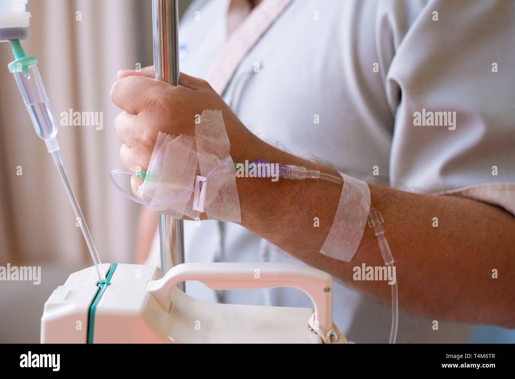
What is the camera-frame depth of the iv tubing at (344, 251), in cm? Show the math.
Edge pixels: (341, 173), (389, 343)
Physical size parallel to the image plane ≈ 25.4 cm
Apparent size = √((389 − 341)² + (343 − 173)²) = 177 px
Focal length ≈ 400 px
Distance from the camera = focal length × physical size / apparent size = 400 × 25.4 / 177 = 57.4 cm
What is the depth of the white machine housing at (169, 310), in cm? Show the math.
Edge pixels: (44, 304), (332, 303)
Physical size parallel to the image plane ≈ 32.4 cm
Apparent size = √((332 − 44)² + (304 − 303)²) = 288 px
Distance from the camera = focal length × physical size / apparent size = 400 × 32.4 / 288 = 45.0 cm
